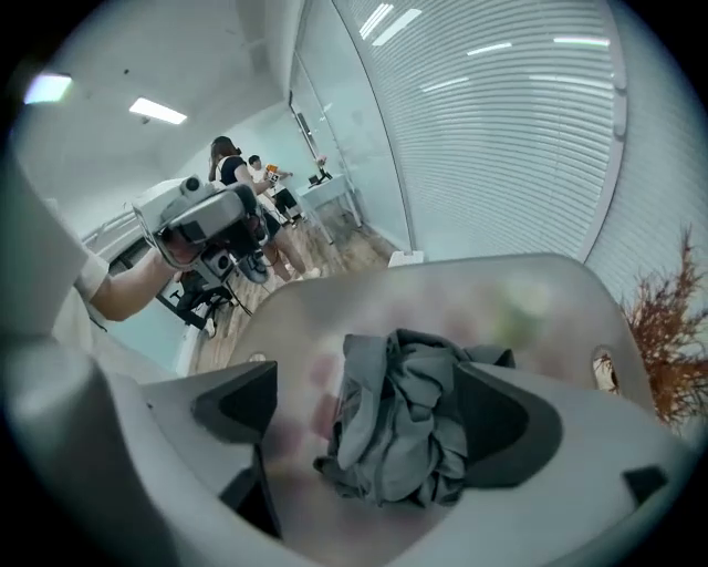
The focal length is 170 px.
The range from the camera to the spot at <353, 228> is two hundred thirty-three centimetres.
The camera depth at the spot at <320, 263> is two hundred five centimetres.
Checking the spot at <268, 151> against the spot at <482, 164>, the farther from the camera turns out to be the spot at <268, 151>.
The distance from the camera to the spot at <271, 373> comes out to seven centimetres.
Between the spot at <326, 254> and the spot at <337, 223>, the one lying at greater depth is the spot at <337, 223>.
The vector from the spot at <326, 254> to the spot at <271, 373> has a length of two hundred thirteen centimetres.
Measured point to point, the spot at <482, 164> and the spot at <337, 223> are two hundred thirty-four centimetres apart.
